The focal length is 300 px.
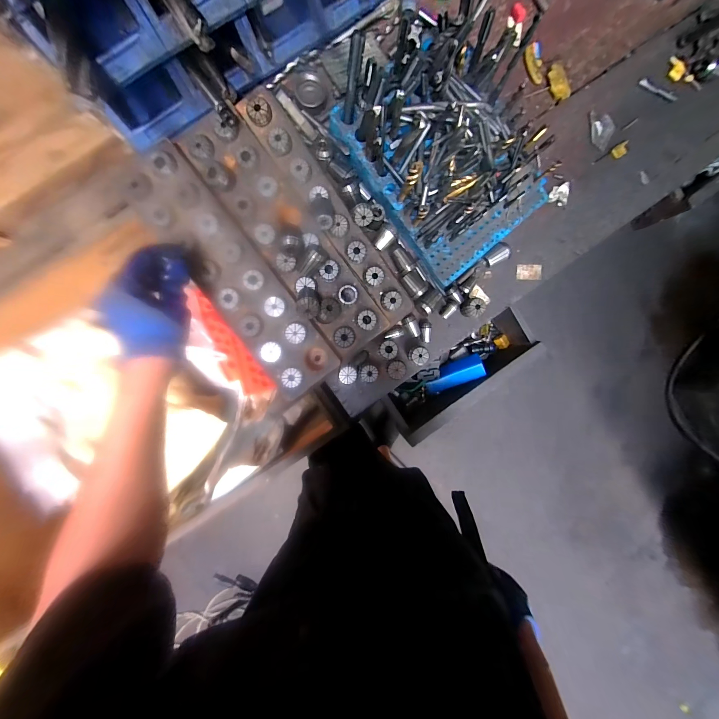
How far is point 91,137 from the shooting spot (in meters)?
0.453

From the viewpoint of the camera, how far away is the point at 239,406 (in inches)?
30.87

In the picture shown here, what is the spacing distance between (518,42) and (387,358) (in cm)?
54.5

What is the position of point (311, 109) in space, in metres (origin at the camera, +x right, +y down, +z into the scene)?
(-0.073, -0.376, 0.457)

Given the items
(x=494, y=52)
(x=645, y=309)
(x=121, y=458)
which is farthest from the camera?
(x=645, y=309)

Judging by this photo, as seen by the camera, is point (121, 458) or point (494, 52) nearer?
point (121, 458)

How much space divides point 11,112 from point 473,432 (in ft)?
5.508

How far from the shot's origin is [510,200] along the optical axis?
47.7 centimetres

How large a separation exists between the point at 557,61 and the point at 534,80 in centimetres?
4.1

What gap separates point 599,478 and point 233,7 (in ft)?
6.197

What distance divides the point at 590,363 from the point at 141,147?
1.624 meters

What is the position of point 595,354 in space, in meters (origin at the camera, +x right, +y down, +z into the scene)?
(1.015, -0.020, 1.308)

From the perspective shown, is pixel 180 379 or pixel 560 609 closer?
pixel 180 379

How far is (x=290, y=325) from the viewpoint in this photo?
41.9 centimetres

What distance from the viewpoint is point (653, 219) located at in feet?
2.093

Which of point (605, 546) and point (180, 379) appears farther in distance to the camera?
point (605, 546)

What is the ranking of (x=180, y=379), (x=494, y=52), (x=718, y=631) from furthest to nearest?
(x=718, y=631), (x=180, y=379), (x=494, y=52)

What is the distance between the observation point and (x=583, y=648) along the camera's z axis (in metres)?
1.475

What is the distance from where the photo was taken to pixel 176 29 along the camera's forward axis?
1.092ft

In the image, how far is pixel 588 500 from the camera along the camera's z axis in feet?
4.734

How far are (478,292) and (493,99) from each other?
32.0 centimetres

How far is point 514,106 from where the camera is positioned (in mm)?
505

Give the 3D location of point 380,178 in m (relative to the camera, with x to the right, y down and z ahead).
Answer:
(0.030, -0.268, 0.449)
